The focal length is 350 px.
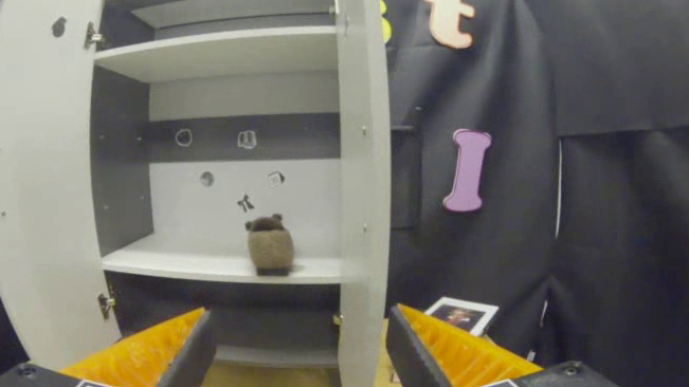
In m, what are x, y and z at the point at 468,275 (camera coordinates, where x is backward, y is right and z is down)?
(-1.073, 0.431, 0.317)

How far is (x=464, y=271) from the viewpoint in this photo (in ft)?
3.52

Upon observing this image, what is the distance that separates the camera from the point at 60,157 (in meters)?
0.39

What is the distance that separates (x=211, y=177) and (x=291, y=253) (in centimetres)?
36.3

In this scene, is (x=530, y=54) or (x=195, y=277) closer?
(x=195, y=277)

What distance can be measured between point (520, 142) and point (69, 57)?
122.0cm

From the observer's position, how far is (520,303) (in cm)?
106.8

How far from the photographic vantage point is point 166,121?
2.411ft

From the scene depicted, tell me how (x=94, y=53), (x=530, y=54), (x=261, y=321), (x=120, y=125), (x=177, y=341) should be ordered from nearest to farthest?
(x=177, y=341), (x=94, y=53), (x=120, y=125), (x=261, y=321), (x=530, y=54)

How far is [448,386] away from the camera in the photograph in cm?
8.5

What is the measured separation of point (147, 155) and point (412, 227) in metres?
0.81

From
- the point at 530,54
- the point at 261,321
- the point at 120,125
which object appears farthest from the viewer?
the point at 530,54

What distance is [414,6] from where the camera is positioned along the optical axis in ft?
3.26

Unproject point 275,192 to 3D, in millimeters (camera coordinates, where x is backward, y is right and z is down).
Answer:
(-792, -163, -1)

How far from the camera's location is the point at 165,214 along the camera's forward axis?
768 mm

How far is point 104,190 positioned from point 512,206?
1149 millimetres

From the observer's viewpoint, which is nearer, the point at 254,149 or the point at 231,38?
the point at 231,38

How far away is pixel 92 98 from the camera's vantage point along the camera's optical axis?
1.547ft

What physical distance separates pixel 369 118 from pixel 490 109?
0.91 m

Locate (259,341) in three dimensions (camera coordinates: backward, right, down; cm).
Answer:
(-62.9, -16.6, 35.5)

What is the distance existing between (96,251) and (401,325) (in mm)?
607

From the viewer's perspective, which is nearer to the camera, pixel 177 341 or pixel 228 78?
pixel 177 341

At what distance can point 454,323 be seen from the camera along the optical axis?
0.73 m
